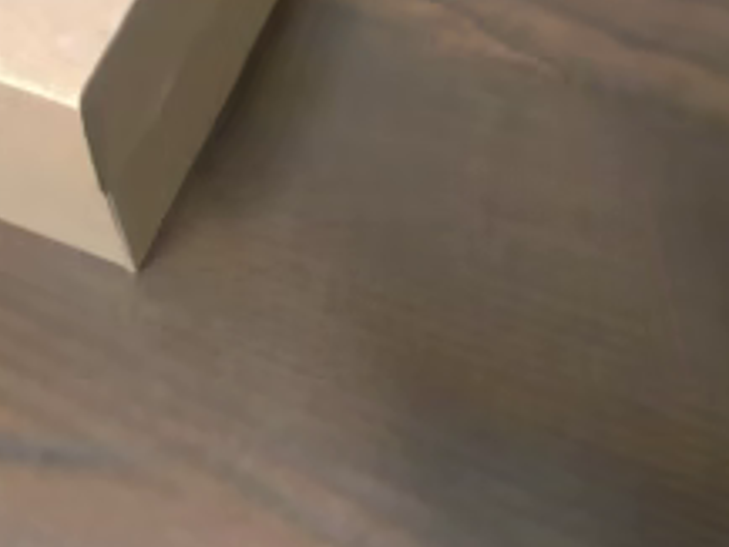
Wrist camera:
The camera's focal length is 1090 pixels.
> Say the depth of the point at x=468, y=545. I need it in centimeters. Round it.
Its depth is about 31 cm.
> Please report the distance between the lens and the point at x=199, y=52. I need it in centimeters. Round it.
That's 32 cm.
> Which is closer: the point at x=431, y=122, the point at x=226, y=501?
The point at x=226, y=501 is the nearer one.
> Give me the range from the camera to the point at x=676, y=135. I need it in centimeters. Round it.
The depth is 37 cm.
